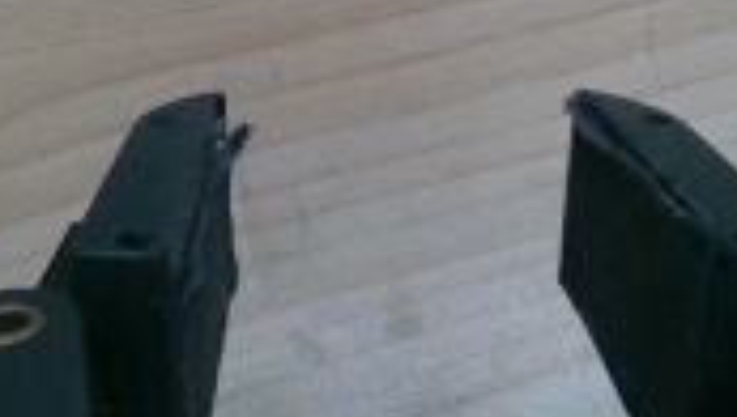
The distance between the lens and pixel column 713, row 31 is 18.7 cm.
Measured in 3D, the distance from pixel column 713, row 31 to pixel column 240, row 351 is 11.3 cm.
The distance from the camera to pixel column 61, row 393 is 6.3 cm.
From the viewpoint of this photo, pixel column 240, row 351 is 15.3 cm away.
Pixel column 61, row 393 lies at a distance from pixel column 117, row 99 of about 11.7 cm.
